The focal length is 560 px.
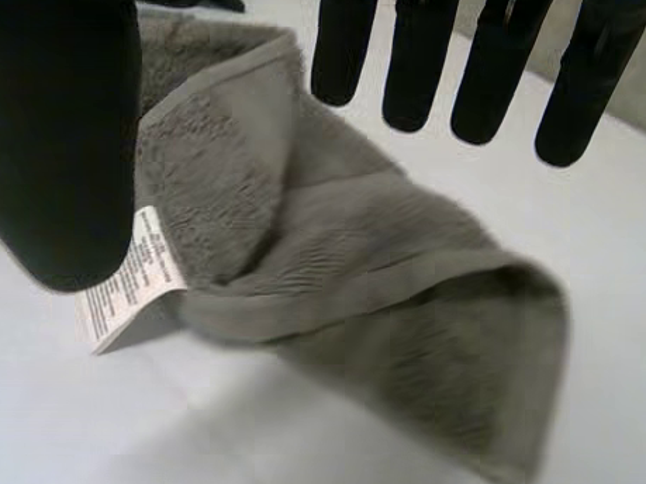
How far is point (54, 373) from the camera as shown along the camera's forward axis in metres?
0.228

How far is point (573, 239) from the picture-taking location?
36.8 centimetres

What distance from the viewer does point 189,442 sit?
0.218m

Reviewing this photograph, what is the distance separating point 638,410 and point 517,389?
0.228 ft

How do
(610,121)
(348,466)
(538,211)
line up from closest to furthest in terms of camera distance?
(348,466) < (538,211) < (610,121)

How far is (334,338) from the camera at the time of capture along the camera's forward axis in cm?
25.8

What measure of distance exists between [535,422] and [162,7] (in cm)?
48.3

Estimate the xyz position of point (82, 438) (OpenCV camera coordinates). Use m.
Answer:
(-0.092, 0.075, 0.213)

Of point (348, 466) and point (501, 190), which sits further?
point (501, 190)

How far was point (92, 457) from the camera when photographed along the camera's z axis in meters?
0.209

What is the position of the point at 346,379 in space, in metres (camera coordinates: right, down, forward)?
(0.011, 0.061, 0.247)

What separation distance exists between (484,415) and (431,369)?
0.102ft

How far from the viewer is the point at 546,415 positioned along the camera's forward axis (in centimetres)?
25.5

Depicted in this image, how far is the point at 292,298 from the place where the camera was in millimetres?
262

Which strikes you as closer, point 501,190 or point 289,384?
point 289,384

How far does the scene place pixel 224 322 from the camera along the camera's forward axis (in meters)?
0.247

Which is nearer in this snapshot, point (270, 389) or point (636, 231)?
point (270, 389)

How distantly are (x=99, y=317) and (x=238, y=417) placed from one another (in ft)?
0.245

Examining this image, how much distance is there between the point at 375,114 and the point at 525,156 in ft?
0.405

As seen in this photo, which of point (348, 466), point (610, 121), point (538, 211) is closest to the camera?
point (348, 466)

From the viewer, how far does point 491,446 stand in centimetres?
24.0

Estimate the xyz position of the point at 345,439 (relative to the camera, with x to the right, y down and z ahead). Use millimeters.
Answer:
(9, 83, 230)

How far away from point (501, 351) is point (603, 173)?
0.253 metres
